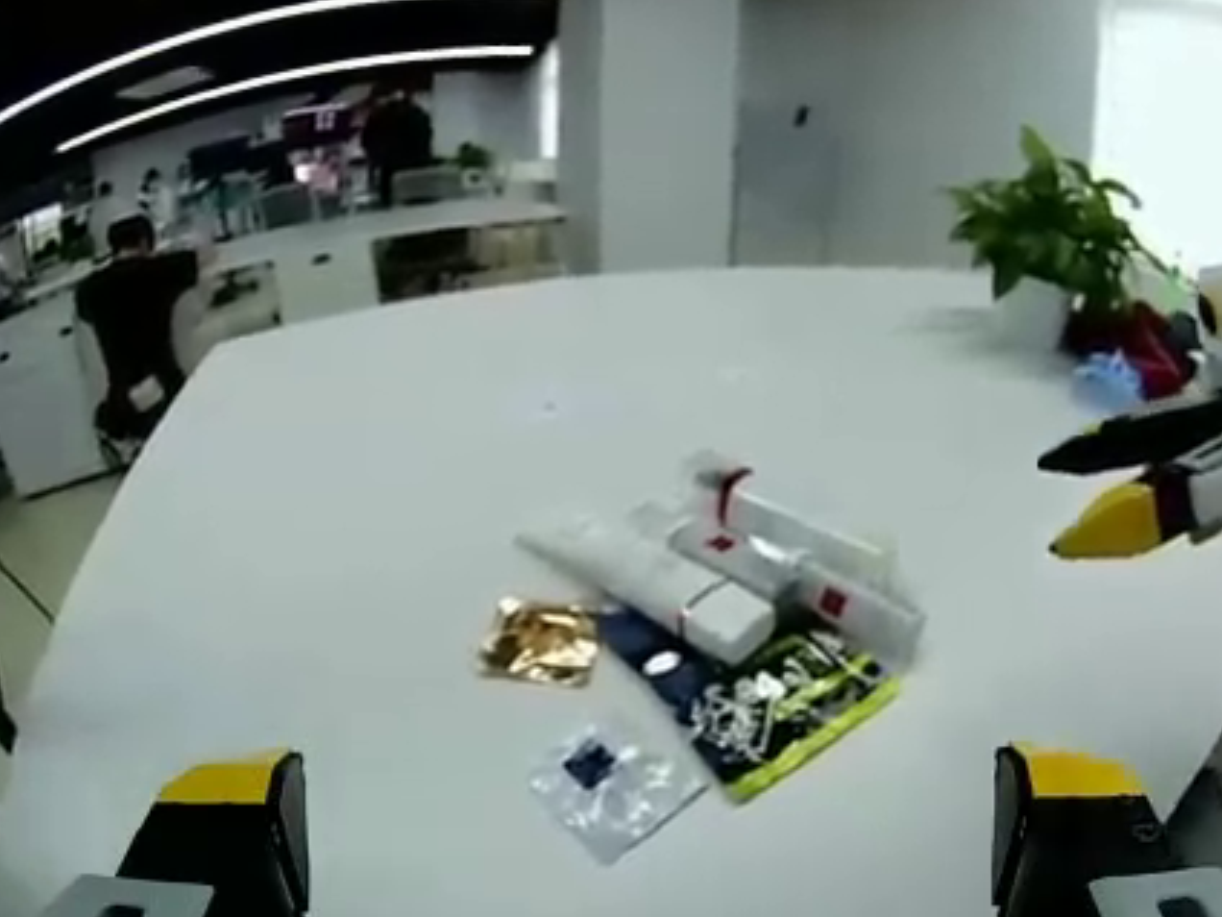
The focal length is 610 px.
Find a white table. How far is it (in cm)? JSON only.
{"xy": [376, 483], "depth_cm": 48.2}
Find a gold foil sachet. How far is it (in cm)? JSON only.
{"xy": [543, 641], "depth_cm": 33.9}
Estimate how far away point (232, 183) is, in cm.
376.8
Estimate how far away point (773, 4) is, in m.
2.607
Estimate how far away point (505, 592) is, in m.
0.375
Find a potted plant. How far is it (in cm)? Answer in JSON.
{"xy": [1059, 237], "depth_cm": 70.4}
